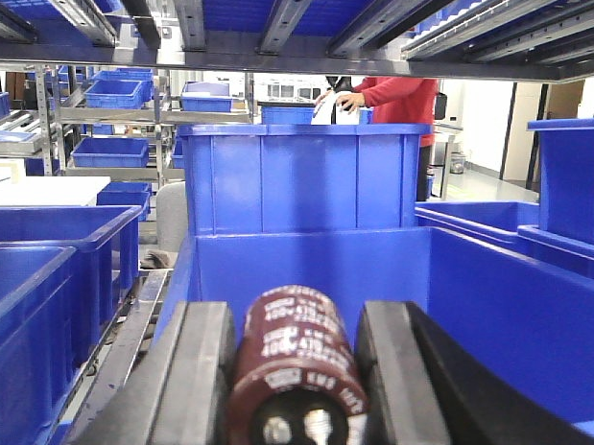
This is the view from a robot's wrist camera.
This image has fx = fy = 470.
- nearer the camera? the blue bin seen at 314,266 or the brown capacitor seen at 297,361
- The brown capacitor.
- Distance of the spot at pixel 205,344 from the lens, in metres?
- 0.10 metres.
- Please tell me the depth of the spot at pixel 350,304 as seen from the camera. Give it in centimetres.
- 65 centimetres.
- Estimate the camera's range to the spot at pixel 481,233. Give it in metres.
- 0.74 metres.
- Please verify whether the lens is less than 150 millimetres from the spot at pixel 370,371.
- Yes.
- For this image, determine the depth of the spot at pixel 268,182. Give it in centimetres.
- 65 centimetres.
